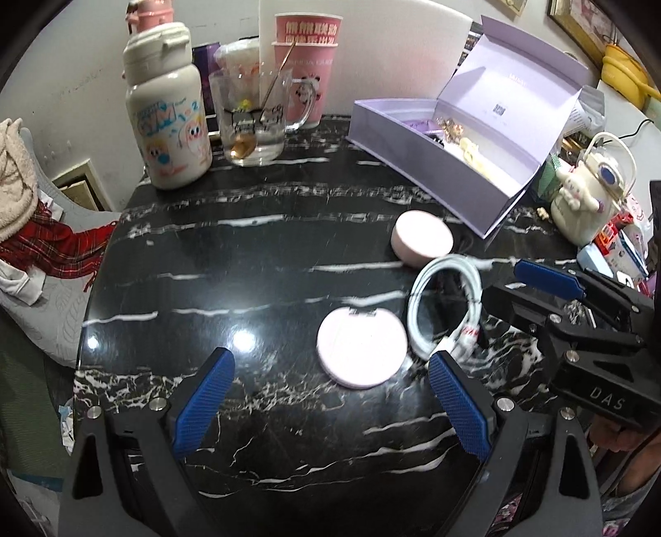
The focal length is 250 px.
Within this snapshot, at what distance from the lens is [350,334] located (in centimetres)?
15.0

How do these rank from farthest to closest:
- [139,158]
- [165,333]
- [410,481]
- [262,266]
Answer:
[139,158]
[262,266]
[165,333]
[410,481]

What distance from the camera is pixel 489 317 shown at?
0.18 m

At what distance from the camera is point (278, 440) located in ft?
0.40

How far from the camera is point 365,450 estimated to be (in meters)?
0.12

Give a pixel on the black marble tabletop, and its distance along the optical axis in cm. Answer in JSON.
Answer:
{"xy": [256, 285], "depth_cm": 17.5}

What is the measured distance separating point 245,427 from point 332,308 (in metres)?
0.10

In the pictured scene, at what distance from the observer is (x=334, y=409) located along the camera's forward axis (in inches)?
5.31

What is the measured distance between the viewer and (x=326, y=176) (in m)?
0.26

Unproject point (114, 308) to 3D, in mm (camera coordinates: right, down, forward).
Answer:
(-174, 23, 149)

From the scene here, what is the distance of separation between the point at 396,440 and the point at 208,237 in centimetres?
20.6

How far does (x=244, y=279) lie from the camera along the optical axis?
0.18 meters

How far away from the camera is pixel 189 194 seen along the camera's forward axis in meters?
0.23

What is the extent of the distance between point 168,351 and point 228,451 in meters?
0.08

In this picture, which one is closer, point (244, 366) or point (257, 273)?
point (244, 366)

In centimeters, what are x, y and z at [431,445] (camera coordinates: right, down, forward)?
(6.3, 10.3, 12.4)

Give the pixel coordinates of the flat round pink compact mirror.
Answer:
[362, 347]

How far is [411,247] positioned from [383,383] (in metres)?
0.10

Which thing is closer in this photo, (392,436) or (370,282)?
(392,436)
